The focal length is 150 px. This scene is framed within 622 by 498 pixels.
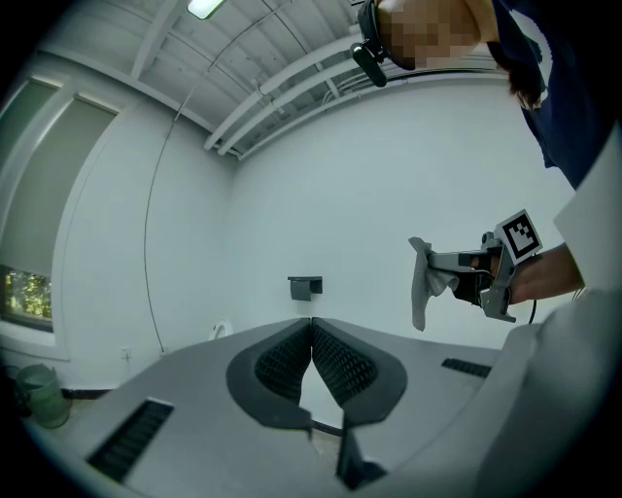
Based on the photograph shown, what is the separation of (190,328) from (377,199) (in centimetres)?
193.1

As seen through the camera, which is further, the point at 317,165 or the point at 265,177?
the point at 265,177

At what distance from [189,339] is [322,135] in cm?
235.5

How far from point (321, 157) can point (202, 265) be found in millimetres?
1581

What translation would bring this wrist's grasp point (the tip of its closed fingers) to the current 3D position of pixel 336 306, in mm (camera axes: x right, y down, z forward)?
(140, 293, 694)

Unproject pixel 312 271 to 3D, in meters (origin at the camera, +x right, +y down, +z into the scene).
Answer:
(0.009, 0.163, 0.939)

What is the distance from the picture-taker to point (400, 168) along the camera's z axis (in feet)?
2.604

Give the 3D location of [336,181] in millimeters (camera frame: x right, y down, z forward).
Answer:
(187, -476, 1013)

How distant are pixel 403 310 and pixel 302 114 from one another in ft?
7.139

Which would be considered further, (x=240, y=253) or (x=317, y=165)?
(x=240, y=253)

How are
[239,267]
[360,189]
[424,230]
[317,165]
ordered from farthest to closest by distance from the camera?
[239,267] → [317,165] → [360,189] → [424,230]

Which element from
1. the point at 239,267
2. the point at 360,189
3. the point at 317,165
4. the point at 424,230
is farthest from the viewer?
the point at 239,267

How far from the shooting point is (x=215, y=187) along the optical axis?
1630mm

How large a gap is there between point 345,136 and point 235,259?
5.115 feet

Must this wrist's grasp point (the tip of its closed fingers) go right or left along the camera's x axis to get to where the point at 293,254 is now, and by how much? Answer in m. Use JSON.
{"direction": "left", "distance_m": 0.137}

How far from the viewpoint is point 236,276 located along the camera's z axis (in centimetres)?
135.6

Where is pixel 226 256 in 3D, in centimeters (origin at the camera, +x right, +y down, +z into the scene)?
(-95.0, 11.0, 153.4)

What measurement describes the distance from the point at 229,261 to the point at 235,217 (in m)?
0.523

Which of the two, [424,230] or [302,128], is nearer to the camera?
[424,230]

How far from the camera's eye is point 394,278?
688 mm

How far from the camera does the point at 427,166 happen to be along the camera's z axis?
70.8 cm

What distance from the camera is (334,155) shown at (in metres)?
1.080

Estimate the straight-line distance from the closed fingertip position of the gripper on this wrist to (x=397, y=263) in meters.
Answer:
0.737

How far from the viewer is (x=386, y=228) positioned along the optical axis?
77.1cm

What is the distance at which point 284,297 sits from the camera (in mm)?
1010

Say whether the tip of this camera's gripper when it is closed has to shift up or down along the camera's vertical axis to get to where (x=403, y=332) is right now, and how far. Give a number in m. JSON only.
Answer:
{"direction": "down", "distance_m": 0.370}

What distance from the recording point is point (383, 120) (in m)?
0.928
